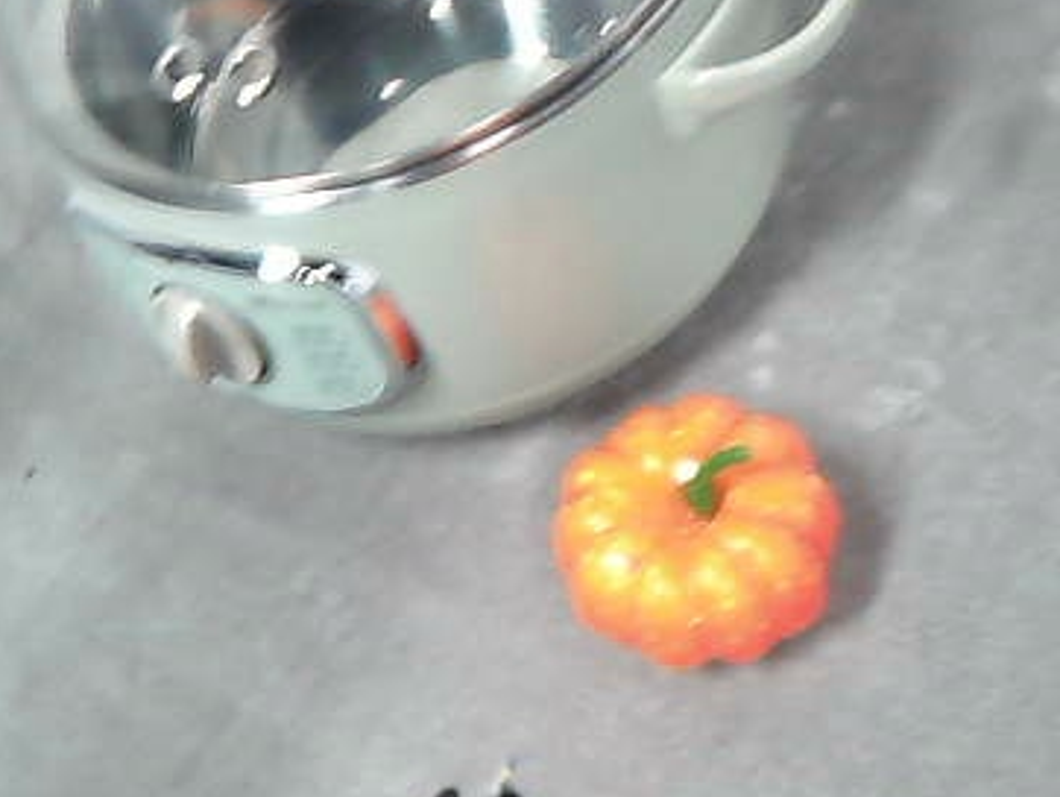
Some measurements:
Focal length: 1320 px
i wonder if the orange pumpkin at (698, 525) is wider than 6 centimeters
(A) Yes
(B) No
A
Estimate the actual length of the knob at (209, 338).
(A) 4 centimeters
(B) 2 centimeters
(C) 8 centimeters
A
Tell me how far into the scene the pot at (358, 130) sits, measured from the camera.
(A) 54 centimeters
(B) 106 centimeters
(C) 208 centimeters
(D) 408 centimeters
A
